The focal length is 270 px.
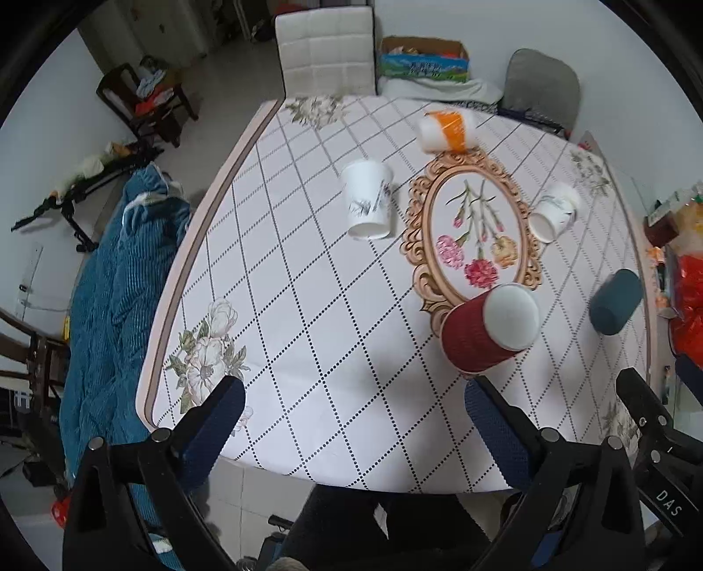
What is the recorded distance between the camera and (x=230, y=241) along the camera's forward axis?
0.365 meters

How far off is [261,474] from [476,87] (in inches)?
70.03

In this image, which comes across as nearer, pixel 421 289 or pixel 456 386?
pixel 456 386

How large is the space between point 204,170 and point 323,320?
166.3 cm

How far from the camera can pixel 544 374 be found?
0.280 m

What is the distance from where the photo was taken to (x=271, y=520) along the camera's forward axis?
791 millimetres

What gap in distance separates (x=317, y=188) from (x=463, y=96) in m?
0.864

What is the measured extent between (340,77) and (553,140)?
886 mm

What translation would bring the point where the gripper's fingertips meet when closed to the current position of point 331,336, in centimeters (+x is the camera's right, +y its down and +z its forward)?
(-2.5, 0.9, 18.5)

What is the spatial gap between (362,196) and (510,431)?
0.948ft

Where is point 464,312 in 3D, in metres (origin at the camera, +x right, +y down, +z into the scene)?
(0.109, 0.013, 0.249)

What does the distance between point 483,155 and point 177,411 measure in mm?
637

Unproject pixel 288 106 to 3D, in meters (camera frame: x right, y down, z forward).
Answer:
(-0.143, -0.422, 0.468)

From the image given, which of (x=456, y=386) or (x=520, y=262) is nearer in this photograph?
(x=456, y=386)

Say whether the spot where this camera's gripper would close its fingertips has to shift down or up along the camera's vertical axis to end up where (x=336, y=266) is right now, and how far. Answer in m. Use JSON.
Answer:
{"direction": "up", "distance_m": 0.076}

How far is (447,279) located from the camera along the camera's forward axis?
0.328 m

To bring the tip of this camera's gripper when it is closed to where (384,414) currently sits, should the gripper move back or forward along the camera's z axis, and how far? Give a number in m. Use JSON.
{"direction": "forward", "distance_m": 0.153}

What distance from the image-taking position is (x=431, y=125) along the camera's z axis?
342 millimetres

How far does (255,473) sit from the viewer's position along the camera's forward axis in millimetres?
888

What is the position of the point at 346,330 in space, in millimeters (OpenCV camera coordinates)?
(-8, 36, 316)

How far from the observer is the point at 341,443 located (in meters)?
0.275

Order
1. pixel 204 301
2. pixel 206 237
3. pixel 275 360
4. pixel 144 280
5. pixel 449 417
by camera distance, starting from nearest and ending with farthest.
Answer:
1. pixel 449 417
2. pixel 275 360
3. pixel 204 301
4. pixel 206 237
5. pixel 144 280

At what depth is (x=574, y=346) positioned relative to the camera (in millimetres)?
285

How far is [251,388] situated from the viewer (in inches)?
11.83

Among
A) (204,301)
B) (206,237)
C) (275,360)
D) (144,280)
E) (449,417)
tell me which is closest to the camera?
(449,417)

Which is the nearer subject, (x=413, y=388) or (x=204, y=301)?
(x=413, y=388)

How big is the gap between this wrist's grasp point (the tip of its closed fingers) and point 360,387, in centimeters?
17.7
